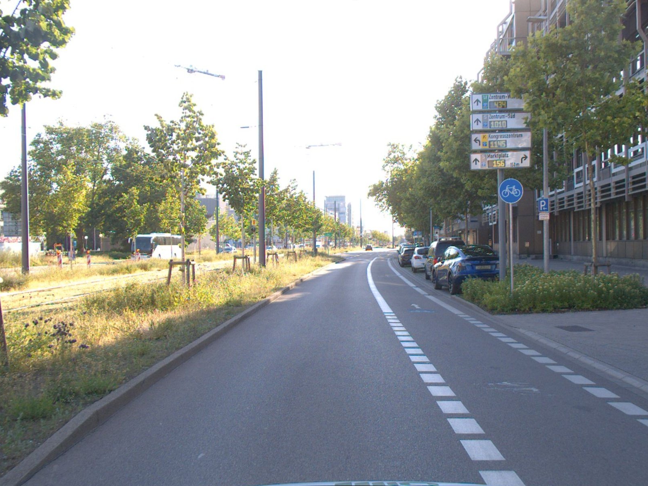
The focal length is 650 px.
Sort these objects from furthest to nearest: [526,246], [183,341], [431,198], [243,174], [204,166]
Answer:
[526,246]
[431,198]
[243,174]
[204,166]
[183,341]

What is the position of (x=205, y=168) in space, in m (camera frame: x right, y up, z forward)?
(-3.04, 1.82, 16.90)

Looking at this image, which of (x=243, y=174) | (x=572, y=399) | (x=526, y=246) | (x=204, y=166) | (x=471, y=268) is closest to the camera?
(x=572, y=399)

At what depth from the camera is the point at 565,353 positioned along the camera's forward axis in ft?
30.7

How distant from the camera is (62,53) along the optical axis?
301 inches

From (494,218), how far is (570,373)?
54980 millimetres

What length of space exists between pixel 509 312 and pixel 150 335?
895 centimetres

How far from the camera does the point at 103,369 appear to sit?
698cm

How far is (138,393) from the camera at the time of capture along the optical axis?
655cm

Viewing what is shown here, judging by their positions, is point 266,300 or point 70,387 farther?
point 266,300

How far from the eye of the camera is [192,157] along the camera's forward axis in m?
17.8

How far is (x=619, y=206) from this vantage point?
35681 mm

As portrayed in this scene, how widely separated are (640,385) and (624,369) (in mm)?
828

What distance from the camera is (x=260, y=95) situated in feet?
108

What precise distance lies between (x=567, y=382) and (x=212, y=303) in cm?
1039

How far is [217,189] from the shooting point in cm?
2694

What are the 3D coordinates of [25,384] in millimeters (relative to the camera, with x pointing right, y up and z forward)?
(-2612, -1184, 5859)

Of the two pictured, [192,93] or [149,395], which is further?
[192,93]

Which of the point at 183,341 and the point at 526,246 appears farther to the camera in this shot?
the point at 526,246

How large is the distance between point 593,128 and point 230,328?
11.9 meters

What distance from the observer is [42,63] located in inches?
303

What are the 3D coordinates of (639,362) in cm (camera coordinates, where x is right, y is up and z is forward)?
(413, -149, 839)

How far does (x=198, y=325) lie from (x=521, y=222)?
45.7 meters
